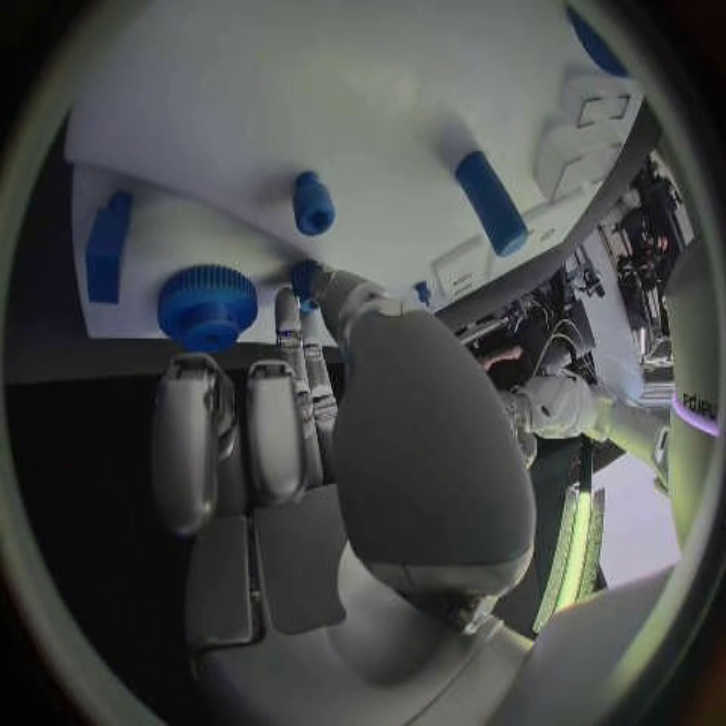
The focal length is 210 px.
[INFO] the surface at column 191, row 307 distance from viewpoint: 3 in
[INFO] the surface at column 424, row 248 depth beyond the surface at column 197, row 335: 2 in
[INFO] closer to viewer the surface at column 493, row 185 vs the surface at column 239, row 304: the surface at column 493, row 185
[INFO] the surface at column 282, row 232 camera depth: 3 in
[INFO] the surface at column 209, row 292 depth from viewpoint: 3 in
